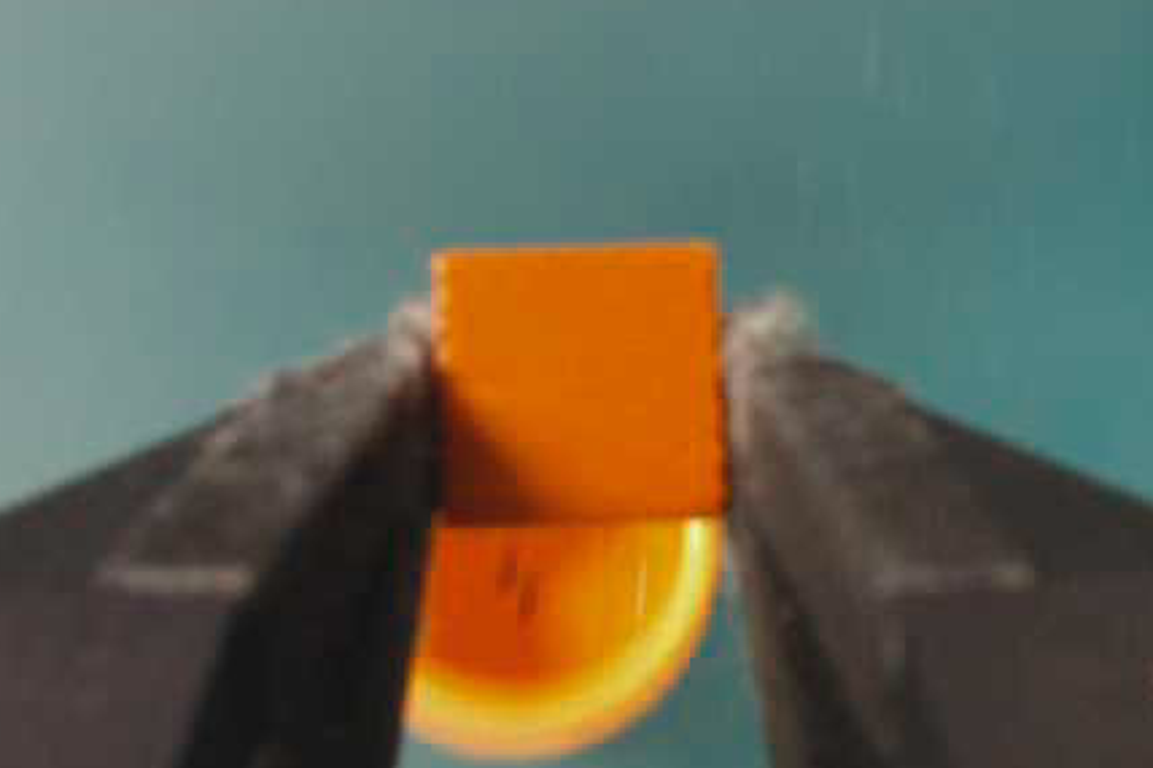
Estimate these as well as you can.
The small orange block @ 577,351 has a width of 2.5 cm.
